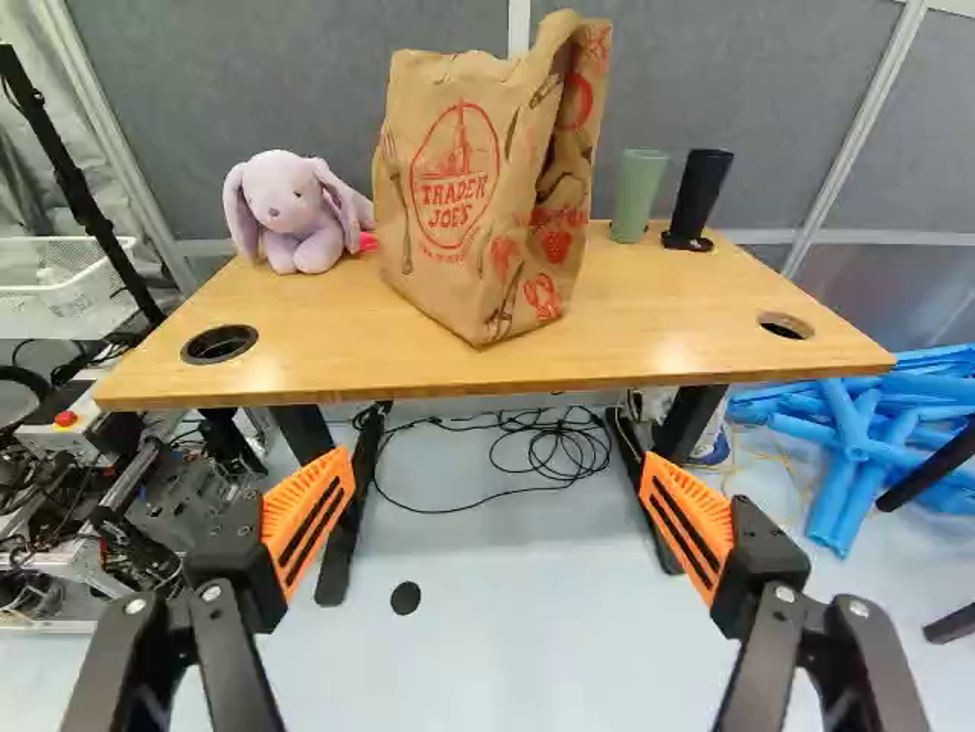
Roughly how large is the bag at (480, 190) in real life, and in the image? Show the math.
Physical size ~ 33.9 cm
Endpoints: (462, 339), (497, 59)
Size in the image = sqrt((497 - 462)**2 + (339 - 59)**2) = 282 px
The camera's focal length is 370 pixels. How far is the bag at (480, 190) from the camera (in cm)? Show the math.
Distance from the camera = focal length * physical size / size in the image = 370 * 33.9 / 282 = 44.5 cm
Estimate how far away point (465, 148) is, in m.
0.481
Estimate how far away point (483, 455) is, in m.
1.224
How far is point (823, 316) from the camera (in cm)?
59.0
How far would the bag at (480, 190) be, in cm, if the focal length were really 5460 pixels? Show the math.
Distance from the camera = focal length * physical size / size in the image = 5460 * 33.9 / 282 = 656.4 cm
